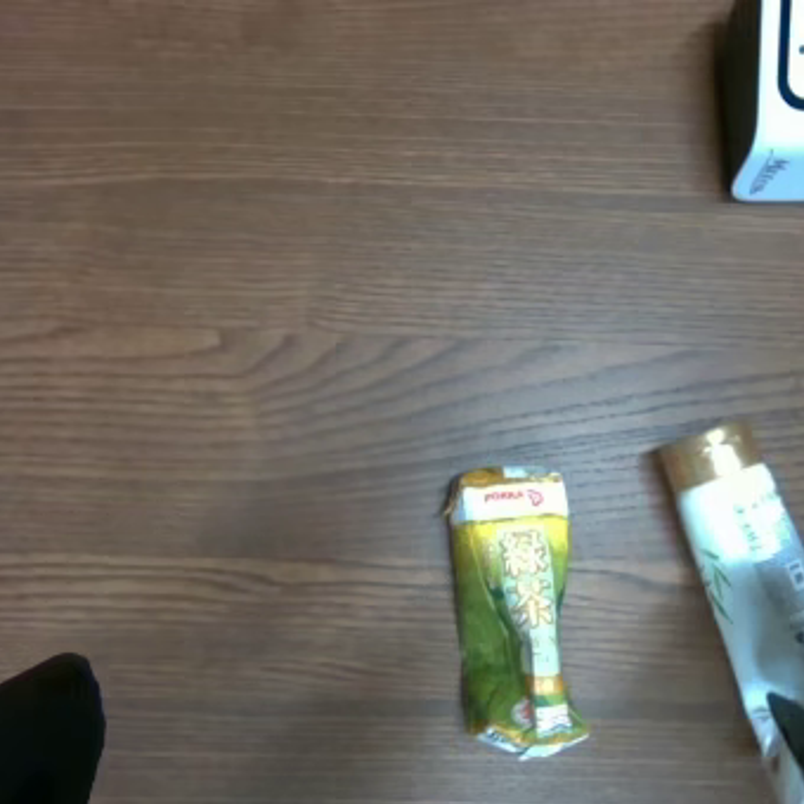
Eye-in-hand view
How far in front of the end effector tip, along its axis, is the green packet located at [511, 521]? 0.243 metres.
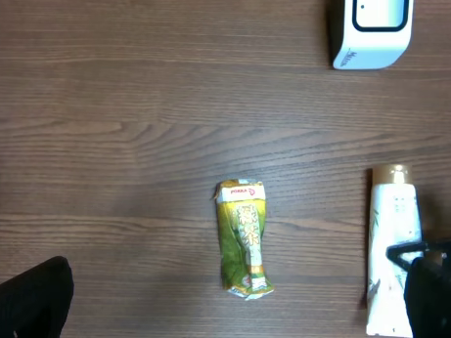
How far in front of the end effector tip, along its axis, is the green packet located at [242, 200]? 0.243 metres.
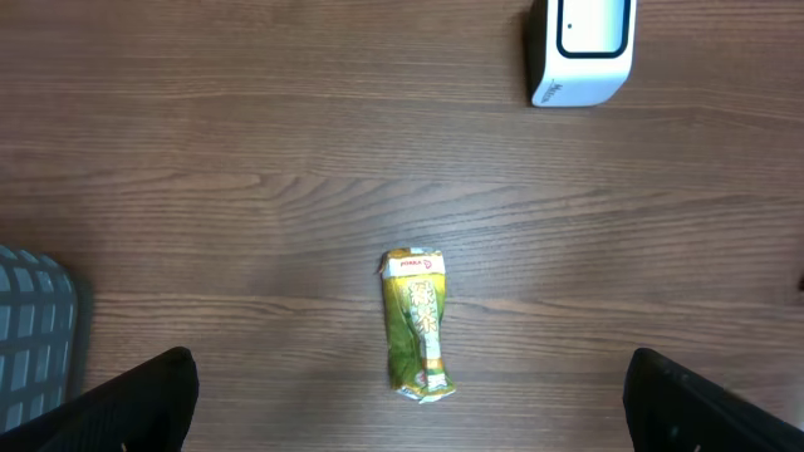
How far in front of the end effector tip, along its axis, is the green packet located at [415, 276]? 0.242 metres.
